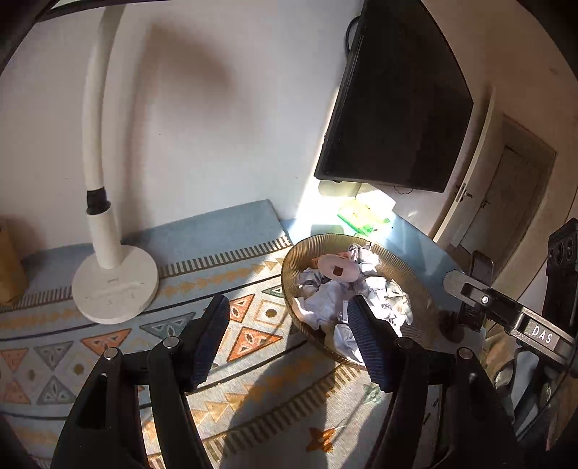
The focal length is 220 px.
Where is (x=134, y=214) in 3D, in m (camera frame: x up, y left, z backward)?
(0.046, 0.270, -0.328)

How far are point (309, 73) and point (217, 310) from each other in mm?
444

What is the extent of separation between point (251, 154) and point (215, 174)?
78 millimetres

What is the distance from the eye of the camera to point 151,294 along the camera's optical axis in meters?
0.267

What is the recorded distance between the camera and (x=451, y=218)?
1.462 m

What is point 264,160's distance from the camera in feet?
1.392

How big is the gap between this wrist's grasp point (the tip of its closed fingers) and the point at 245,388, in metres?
0.172

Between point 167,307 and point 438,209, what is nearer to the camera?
point 167,307

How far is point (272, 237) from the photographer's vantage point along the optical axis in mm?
467

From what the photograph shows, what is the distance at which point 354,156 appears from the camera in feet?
1.322

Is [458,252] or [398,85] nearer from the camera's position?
[398,85]

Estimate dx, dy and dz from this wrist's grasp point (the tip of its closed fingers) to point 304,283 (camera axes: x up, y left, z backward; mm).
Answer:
(-25, -25, -176)

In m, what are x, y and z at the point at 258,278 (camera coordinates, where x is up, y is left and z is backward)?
(-0.065, 0.048, -0.375)

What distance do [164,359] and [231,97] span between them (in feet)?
1.230

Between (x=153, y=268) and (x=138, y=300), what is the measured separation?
0.219 ft

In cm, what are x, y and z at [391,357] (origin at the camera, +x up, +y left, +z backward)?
(-4.3, -3.9, -6.8)

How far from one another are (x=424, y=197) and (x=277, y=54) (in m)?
1.181

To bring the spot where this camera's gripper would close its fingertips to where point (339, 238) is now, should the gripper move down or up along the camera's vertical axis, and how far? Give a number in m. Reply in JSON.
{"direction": "up", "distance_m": 0.039}

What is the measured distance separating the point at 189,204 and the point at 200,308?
0.200 meters

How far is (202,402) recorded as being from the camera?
18.7 cm

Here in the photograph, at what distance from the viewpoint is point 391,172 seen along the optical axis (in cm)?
51.7

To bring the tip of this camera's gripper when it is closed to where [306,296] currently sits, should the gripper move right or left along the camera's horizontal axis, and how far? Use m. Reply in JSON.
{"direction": "right", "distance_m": 0.026}

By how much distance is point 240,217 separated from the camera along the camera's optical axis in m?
0.450

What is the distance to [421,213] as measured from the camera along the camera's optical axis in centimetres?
123.8

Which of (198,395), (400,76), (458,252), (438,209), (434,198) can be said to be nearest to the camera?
(198,395)

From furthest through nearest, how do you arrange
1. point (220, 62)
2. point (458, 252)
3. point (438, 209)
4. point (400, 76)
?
point (458, 252)
point (438, 209)
point (400, 76)
point (220, 62)

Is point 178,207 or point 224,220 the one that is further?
point 224,220
